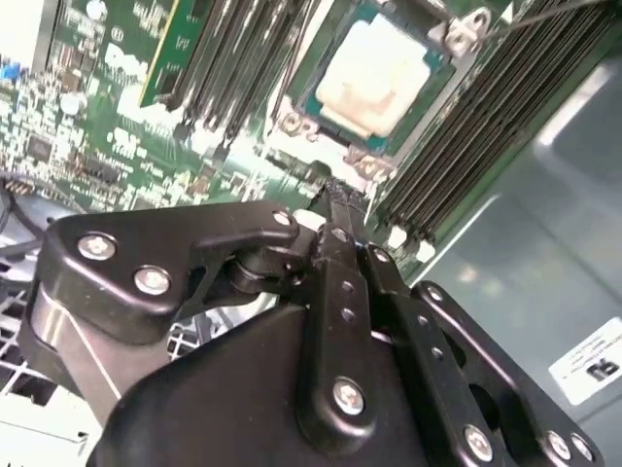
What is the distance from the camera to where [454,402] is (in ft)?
0.24

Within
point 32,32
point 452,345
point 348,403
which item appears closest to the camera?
point 348,403

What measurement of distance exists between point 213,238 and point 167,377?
0.126 ft

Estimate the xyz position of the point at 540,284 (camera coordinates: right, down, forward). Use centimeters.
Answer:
(9.9, 2.3, 16.3)

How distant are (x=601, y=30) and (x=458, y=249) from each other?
0.12 m

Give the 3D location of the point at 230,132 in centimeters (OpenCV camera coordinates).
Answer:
(-3.9, -4.9, 19.2)

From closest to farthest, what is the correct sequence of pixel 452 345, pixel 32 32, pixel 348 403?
pixel 348 403
pixel 452 345
pixel 32 32

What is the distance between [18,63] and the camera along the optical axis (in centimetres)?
17.4

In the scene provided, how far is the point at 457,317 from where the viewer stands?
0.11 m

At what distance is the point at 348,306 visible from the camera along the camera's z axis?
86mm

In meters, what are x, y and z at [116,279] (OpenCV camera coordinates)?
(-0.033, 0.008, 0.065)

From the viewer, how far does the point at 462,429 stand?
6.7 centimetres

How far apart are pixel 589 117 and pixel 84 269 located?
21.5 centimetres

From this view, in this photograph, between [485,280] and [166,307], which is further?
[485,280]

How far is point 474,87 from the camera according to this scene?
18.7 cm

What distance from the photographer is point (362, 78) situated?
0.579 feet

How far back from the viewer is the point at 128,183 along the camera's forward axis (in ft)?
0.69

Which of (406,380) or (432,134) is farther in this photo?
(432,134)

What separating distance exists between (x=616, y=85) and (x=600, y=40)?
0.88 inches

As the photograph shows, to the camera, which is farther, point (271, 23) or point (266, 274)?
point (271, 23)

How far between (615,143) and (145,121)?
0.22m

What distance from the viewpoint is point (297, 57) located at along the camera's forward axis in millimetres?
177

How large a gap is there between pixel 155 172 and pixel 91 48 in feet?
0.21
